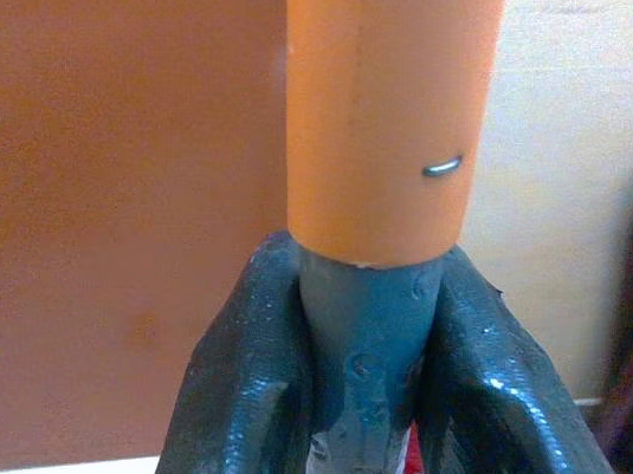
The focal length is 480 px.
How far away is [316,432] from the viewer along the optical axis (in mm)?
78

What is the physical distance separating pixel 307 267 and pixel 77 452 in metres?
1.043

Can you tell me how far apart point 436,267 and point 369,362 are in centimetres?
1.7

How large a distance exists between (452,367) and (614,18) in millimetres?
727

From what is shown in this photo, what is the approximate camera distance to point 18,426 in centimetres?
86.2

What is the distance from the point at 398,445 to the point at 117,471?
103.0 centimetres

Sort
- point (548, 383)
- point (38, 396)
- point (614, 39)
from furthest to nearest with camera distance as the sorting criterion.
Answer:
point (38, 396) > point (614, 39) > point (548, 383)

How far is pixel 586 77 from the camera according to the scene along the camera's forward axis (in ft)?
2.147

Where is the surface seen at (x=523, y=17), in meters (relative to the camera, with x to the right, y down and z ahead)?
(0.260, -0.277, 0.598)

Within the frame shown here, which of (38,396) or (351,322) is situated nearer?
(351,322)

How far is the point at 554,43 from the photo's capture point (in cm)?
62.2

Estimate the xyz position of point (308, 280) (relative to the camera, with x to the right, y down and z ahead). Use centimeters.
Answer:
(-0.1, 0.6, 6.6)

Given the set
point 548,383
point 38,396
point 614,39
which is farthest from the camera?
point 38,396

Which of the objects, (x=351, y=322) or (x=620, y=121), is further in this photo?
(x=620, y=121)

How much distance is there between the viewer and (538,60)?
0.632 metres

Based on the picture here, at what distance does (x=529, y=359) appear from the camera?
0.205ft

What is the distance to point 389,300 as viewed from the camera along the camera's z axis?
63mm

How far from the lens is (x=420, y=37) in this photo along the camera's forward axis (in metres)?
0.060

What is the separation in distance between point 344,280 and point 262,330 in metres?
0.013

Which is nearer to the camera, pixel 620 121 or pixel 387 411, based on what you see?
pixel 387 411

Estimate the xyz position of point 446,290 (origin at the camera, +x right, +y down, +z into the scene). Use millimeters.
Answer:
(18, 8, 69)

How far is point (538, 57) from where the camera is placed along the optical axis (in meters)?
0.630

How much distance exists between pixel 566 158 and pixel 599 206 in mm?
121
